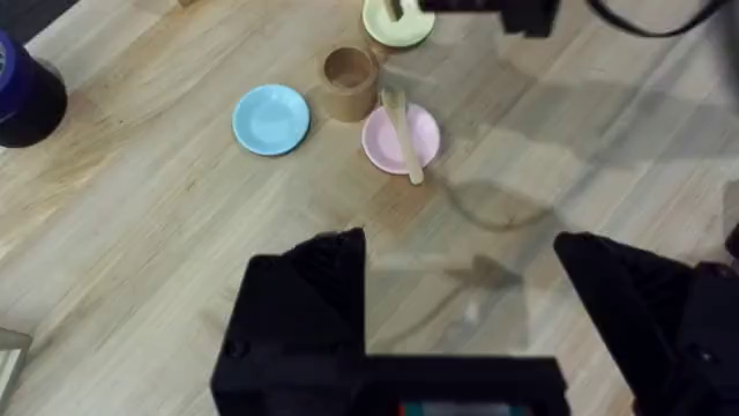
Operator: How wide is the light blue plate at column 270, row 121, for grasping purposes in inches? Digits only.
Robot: 3
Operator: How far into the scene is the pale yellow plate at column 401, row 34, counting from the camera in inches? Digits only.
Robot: 18
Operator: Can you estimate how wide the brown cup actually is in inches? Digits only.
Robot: 2
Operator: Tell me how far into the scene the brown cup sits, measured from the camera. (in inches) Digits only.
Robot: 17
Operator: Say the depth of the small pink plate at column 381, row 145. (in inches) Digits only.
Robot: 17
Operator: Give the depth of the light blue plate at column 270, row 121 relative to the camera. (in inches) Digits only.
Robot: 17
